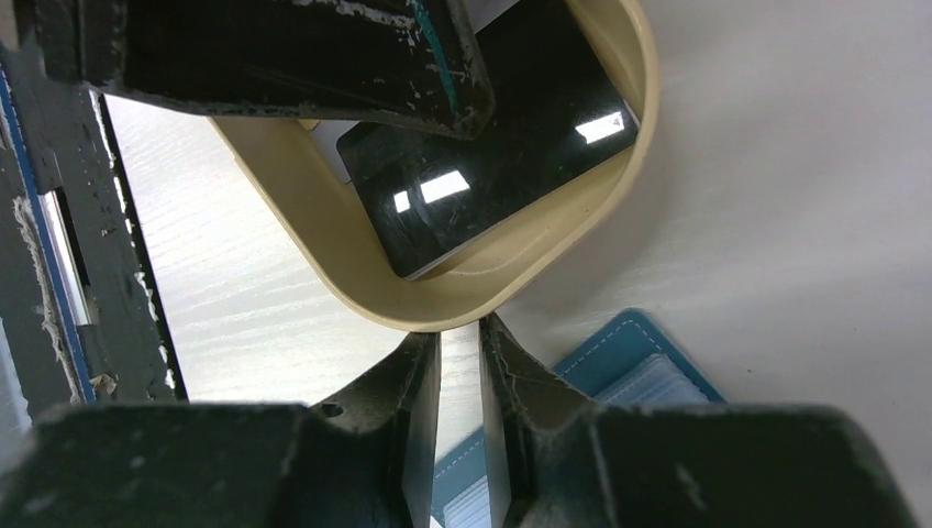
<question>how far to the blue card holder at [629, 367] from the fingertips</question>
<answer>About 5.3 centimetres</answer>
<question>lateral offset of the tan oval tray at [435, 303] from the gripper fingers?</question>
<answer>Left: 0.6 centimetres</answer>
